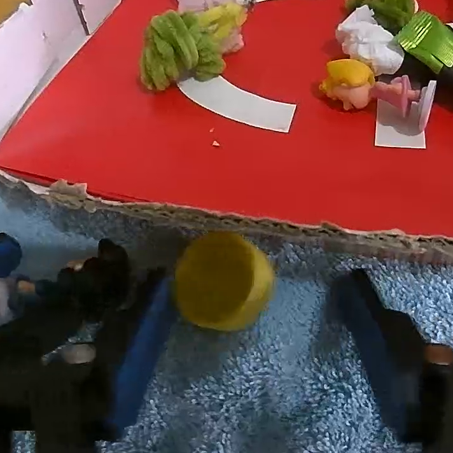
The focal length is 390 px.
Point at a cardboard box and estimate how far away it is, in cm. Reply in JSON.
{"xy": [323, 227], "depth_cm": 7.7}
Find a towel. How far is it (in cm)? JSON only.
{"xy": [291, 440], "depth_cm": 9.5}
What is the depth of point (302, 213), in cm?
13.1
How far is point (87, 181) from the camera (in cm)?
14.7
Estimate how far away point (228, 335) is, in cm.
11.5
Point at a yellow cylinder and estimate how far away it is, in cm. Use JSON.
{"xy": [224, 281], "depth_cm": 10.6}
